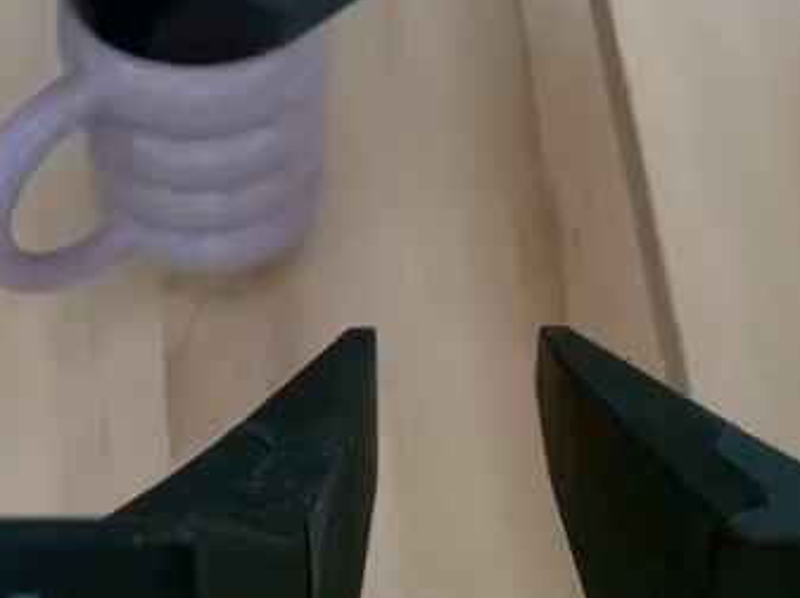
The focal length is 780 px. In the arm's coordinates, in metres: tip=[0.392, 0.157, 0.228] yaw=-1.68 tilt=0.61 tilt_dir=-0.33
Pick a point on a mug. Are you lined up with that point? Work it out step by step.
Mug: at (200, 148)
Going straight down, the gripper lands at: (331, 395)
Offset right in the picture ≈ -0.051 m
Offset up in the picture ≈ 0.070 m
Picture right, in the arm's axes = (cos(yaw), sin(yaw)) = (cos(-1.68), sin(-1.68)) = (-0.109, -0.994)
Picture up, in the arm's axes = (-sin(yaw), cos(yaw)) = (0.994, -0.109)
Move = offset right × picture right + offset up × picture up = -0.051 × (-0.109, -0.994) + 0.070 × (0.994, -0.109) = (0.075, 0.043) m
New position = tip + move = (0.392, 0.157) + (0.075, 0.043) = (0.467, 0.200) m
Distance to move = √(0.075² + 0.043²) = 0.086 m
Lined up (within 0.02 m)? 0.086 ≥ 0.02, so no
